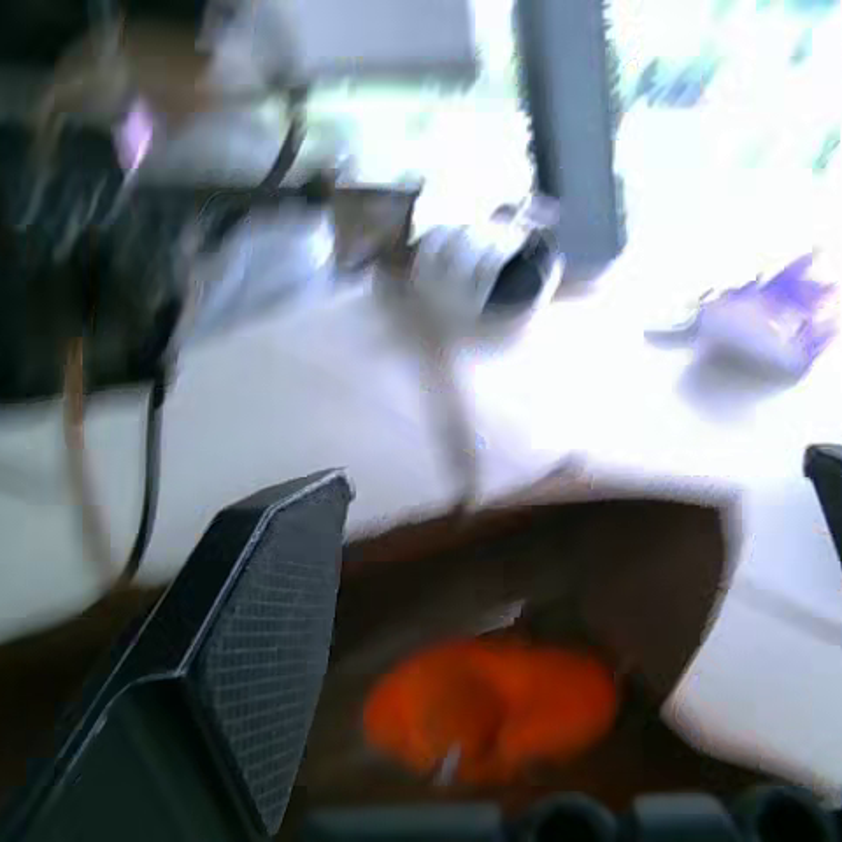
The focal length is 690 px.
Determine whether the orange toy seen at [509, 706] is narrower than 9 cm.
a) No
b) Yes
b) Yes
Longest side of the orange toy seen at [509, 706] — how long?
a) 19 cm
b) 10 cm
b) 10 cm
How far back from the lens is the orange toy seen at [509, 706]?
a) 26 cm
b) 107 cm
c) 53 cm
a) 26 cm
